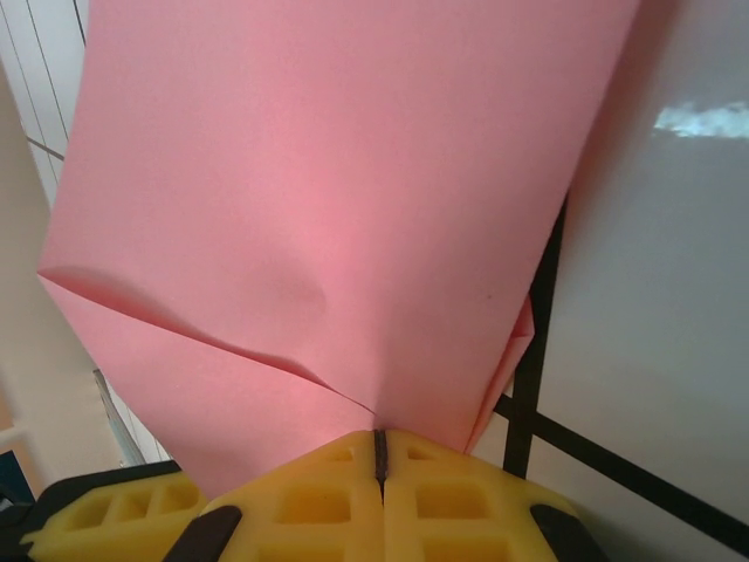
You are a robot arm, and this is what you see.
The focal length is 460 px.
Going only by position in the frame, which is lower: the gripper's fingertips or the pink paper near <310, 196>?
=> The gripper's fingertips.
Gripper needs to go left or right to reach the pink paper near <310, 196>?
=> Left.
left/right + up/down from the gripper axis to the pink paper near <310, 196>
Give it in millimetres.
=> 13 millimetres left; 50 millimetres up.
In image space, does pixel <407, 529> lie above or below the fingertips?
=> Below.
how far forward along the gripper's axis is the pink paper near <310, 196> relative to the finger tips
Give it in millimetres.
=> 11 millimetres.
